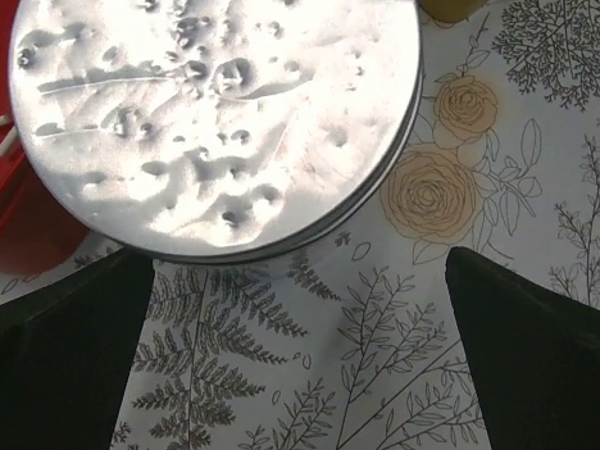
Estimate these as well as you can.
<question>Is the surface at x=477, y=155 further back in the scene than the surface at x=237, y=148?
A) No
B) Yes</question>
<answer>B</answer>
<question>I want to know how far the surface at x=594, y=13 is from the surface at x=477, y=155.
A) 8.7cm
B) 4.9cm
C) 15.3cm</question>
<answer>A</answer>
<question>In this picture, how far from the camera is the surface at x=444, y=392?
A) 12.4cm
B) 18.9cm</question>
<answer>B</answer>
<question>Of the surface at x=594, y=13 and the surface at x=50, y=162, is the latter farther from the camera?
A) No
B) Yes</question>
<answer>A</answer>
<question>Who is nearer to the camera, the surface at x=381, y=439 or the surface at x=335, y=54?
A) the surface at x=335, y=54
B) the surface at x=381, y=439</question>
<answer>A</answer>
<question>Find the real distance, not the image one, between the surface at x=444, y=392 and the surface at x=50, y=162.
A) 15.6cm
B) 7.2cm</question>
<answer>A</answer>
